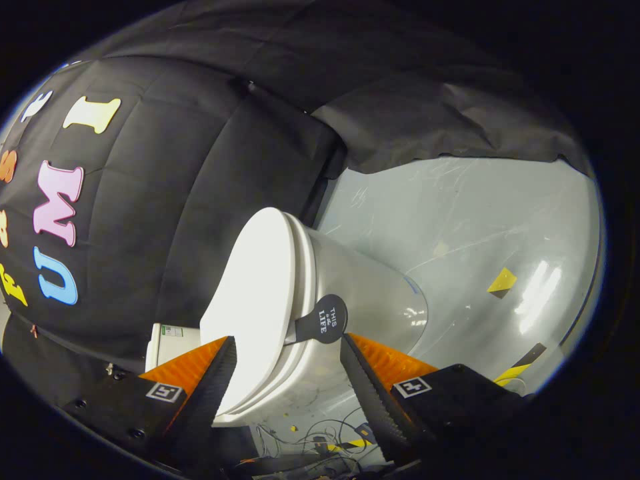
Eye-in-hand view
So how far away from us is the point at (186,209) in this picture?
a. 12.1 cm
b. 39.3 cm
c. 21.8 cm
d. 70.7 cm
d
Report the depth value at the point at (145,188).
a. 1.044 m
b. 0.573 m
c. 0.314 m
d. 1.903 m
b
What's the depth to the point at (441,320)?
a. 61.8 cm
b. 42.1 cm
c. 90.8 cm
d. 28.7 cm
b
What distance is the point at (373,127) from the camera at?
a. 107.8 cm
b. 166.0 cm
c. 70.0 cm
c
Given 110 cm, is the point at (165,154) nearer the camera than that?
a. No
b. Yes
b
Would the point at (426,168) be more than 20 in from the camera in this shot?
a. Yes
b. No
a
